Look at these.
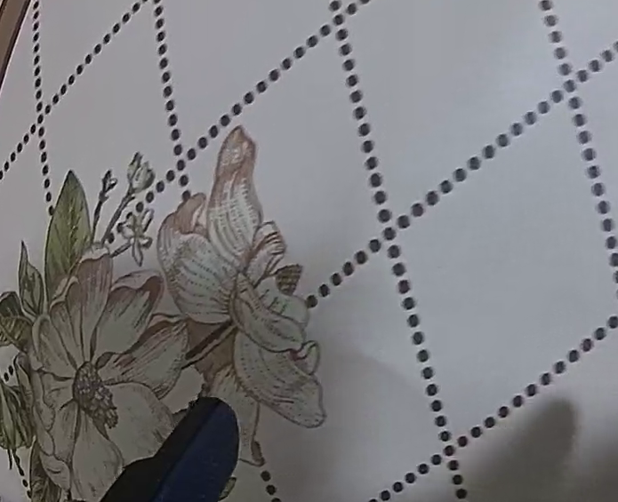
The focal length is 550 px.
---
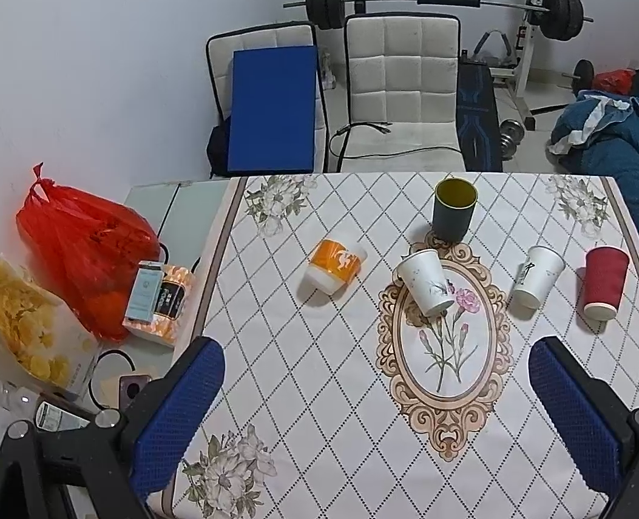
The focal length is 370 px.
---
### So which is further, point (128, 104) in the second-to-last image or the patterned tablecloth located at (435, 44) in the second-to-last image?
The farther one is point (128, 104) in the second-to-last image.

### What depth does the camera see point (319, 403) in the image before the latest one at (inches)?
It's 8.1 in away.

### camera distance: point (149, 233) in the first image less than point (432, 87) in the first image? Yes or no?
No.

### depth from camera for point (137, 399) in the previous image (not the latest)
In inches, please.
9.1 in from the camera.

